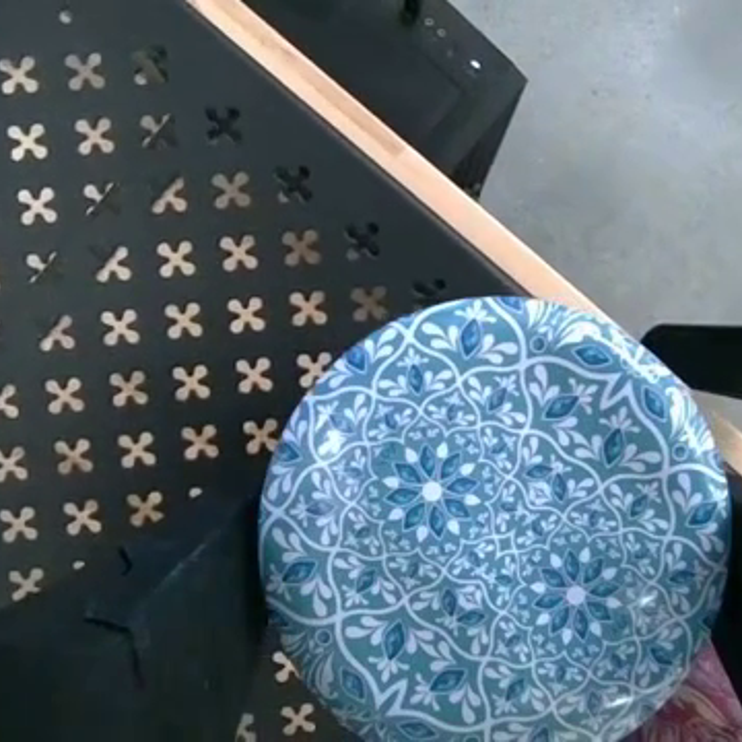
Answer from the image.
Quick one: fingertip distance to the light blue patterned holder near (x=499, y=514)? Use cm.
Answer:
2.4
